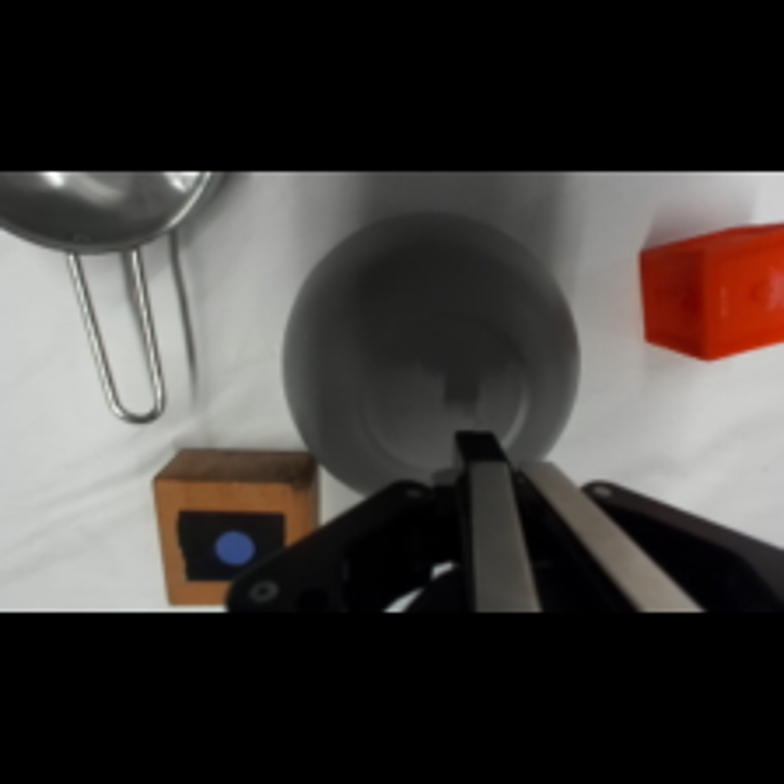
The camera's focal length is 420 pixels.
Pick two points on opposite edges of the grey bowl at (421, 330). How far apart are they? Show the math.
True span ~ 15.7 cm
Edge pixels: (283, 378), (571, 315)
Span in the image = sqrt((571 - 283)**2 + (378 - 315)**2) = 295 px
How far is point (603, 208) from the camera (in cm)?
24.6
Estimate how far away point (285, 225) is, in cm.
24.0
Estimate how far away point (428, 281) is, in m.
0.201
